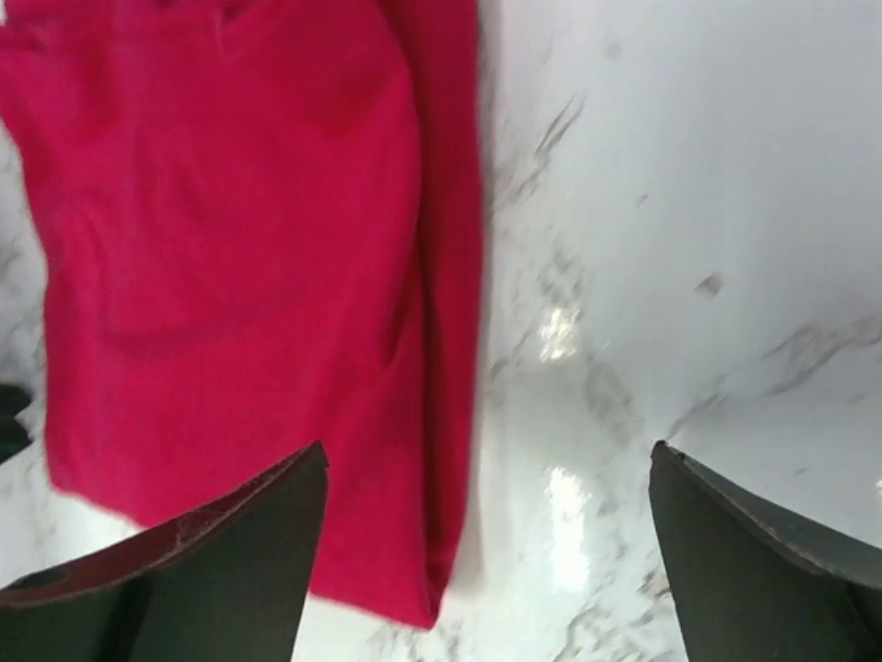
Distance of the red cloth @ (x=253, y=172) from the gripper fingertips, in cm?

Something like 11.7 cm.

